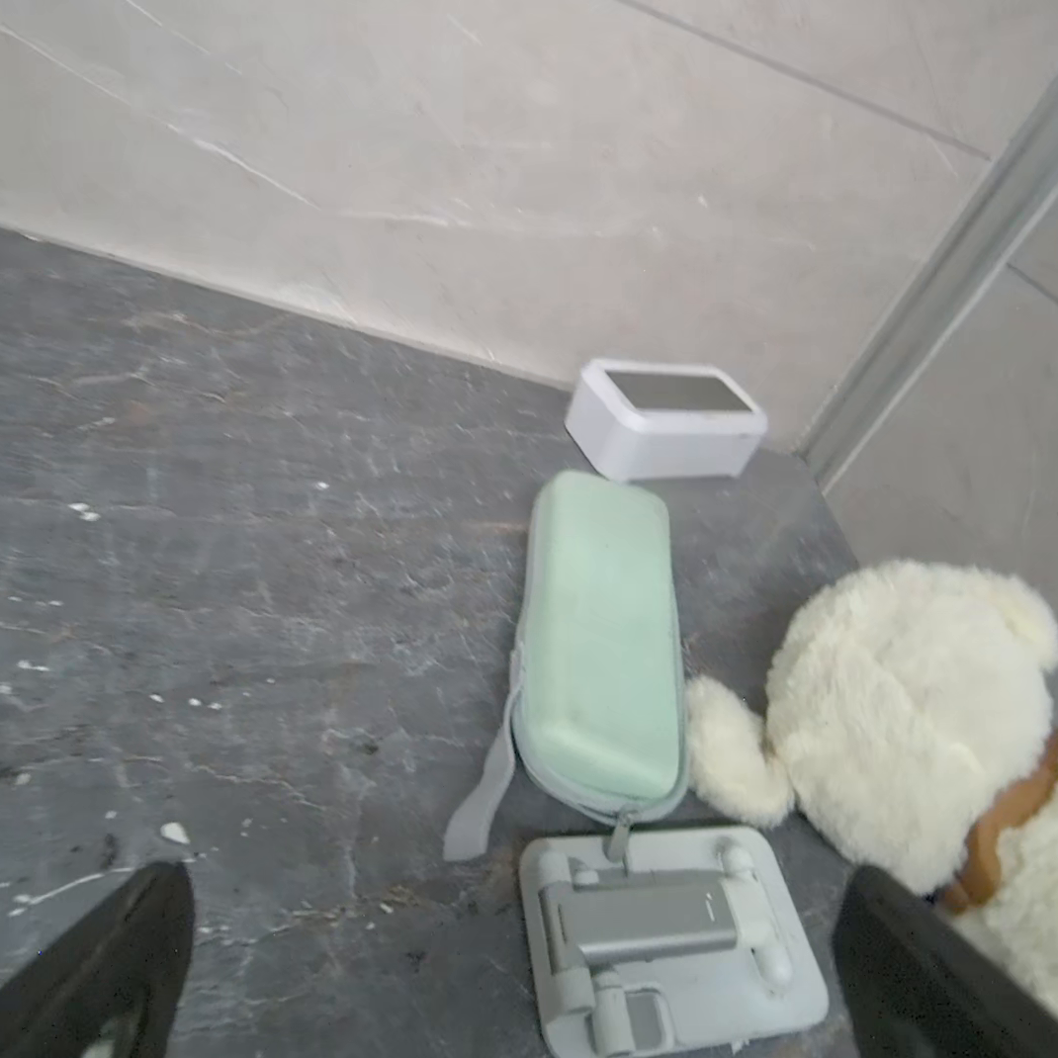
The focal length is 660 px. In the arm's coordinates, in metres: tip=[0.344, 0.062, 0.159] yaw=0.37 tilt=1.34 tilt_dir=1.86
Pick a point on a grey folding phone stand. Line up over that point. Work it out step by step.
Grey folding phone stand: at (666, 934)
Going straight down, the gripper lands: below the image
Error right in the image: about 0.094 m
Error up in the image: about 0.044 m
Image right, in the arm's axes = (cos(yaw), sin(yaw)) = (cos(0.37), sin(0.37)) = (0.932, 0.362)
Image up, in the arm's axes = (-sin(yaw), cos(yaw)) = (-0.362, 0.932)
Move = error right * image right + error up * image up = 0.094 * (0.932, 0.362) + 0.044 * (-0.362, 0.932) = (0.072, 0.075) m
Goal = tip + move = (0.344, 0.062) + (0.072, 0.075) = (0.416, 0.137) m
Length of the move = sqrt(0.072^2 + 0.075^2) = 0.104 m
Already lined up (within 0.02 m)? 0.104 >= 0.02, so no
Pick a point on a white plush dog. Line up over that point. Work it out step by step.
White plush dog: at (974, 742)
Going straight down, the gripper lands: below the image
Error right in the image: about 0.202 m
Error up in the image: about 0.095 m
Image right, in the arm's axes = (cos(yaw), sin(yaw)) = (cos(0.37), sin(0.37)) = (0.932, 0.362)
Image up, in the arm's axes = (-sin(yaw), cos(yaw)) = (-0.362, 0.932)
Move = error right * image right + error up * image up = 0.202 * (0.932, 0.362) + 0.095 * (-0.362, 0.932) = (0.154, 0.162) m
Goal = tip + move = (0.344, 0.062) + (0.154, 0.162) = (0.498, 0.224) m
Length of the move = sqrt(0.154^2 + 0.162^2) = 0.224 m
Already lined up (within 0.02 m)? 0.224 >= 0.02, so no
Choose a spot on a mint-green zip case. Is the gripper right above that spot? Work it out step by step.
Mint-green zip case: at (600, 647)
Going straight down, the gripper lands: below the image
Error right in the image: about 0.075 m
Error up in the image: about 0.144 m
Image right, in the arm's axes = (cos(yaw), sin(yaw)) = (cos(0.37), sin(0.37)) = (0.932, 0.362)
Image up, in the arm's axes = (-sin(yaw), cos(yaw)) = (-0.362, 0.932)
Move = error right * image right + error up * image up = 0.075 * (0.932, 0.362) + 0.144 * (-0.362, 0.932) = (0.018, 0.161) m
Goal = tip + move = (0.344, 0.062) + (0.018, 0.161) = (0.362, 0.223) m
Length of the move = sqrt(0.018^2 + 0.161^2) = 0.162 m
Lined up (within 0.02 m)? 0.162 >= 0.02, so no
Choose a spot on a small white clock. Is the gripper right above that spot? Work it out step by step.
Small white clock: at (666, 417)
Going straight down, the gripper lands: below the image
Error right in the image: about 0.135 m
Error up in the image: about 0.320 m
Image right, in the arm's axes = (cos(yaw), sin(yaw)) = (cos(0.37), sin(0.37)) = (0.932, 0.362)
Image up, in the arm's axes = (-sin(yaw), cos(yaw)) = (-0.362, 0.932)
Move = error right * image right + error up * image up = 0.135 * (0.932, 0.362) + 0.320 * (-0.362, 0.932) = (0.010, 0.347) m
Goal = tip + move = (0.344, 0.062) + (0.010, 0.347) = (0.354, 0.409) m
Length of the move = sqrt(0.010^2 + 0.347^2) = 0.347 m
Lined up (within 0.02 m)? 0.347 >= 0.02, so no
